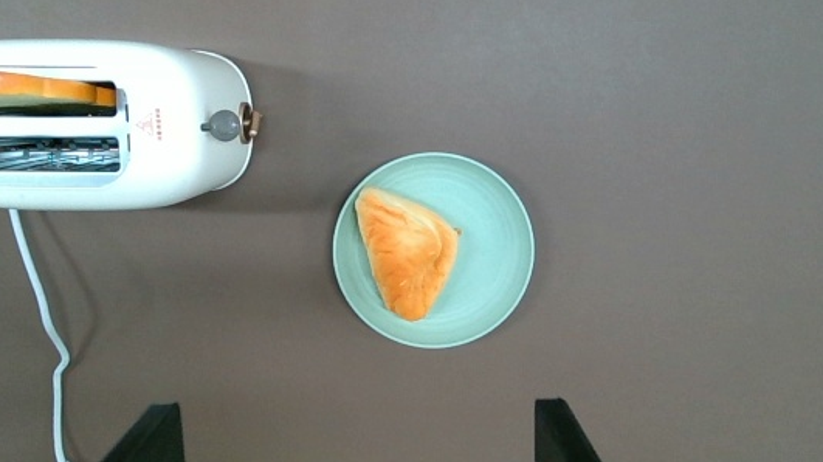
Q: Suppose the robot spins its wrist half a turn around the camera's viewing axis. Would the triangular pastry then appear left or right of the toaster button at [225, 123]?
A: left
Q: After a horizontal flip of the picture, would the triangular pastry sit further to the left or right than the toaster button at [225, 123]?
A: left
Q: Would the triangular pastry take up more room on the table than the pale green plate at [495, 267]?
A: no
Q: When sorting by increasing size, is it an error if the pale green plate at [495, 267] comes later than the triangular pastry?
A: no
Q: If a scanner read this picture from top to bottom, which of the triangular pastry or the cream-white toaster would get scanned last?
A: the triangular pastry
